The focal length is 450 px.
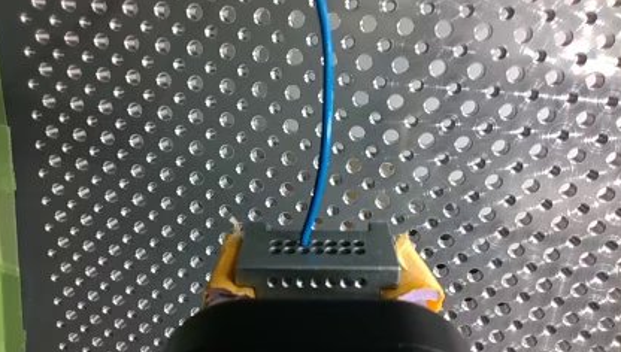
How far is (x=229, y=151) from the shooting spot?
28.2cm

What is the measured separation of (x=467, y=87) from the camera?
24.8 cm

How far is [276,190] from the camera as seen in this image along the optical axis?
0.283 m

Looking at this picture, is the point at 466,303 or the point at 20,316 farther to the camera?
the point at 20,316

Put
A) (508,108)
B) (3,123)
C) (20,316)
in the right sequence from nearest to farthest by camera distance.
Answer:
1. (508,108)
2. (3,123)
3. (20,316)

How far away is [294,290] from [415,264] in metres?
0.033

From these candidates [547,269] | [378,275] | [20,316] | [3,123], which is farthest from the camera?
[20,316]

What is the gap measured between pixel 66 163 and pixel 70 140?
16 millimetres

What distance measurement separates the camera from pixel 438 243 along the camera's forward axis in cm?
27.4

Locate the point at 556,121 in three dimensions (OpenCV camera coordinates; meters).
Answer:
(0.133, -0.029, 0.245)

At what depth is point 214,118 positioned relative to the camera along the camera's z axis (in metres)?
0.278

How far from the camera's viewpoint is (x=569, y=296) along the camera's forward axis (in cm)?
26.9

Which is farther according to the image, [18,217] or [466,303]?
[18,217]

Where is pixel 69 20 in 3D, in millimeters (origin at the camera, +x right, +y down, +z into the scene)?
(-146, -95, 277)

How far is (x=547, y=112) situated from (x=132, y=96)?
242 mm

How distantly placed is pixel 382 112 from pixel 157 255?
0.182 meters

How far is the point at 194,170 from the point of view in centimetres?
28.9

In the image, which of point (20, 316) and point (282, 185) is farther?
point (20, 316)

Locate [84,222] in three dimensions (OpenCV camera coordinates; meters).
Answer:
(-0.158, 0.033, 0.315)

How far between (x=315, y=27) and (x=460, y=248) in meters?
0.156

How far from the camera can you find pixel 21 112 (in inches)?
11.78

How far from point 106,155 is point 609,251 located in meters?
0.314

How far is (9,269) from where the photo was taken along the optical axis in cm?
33.7
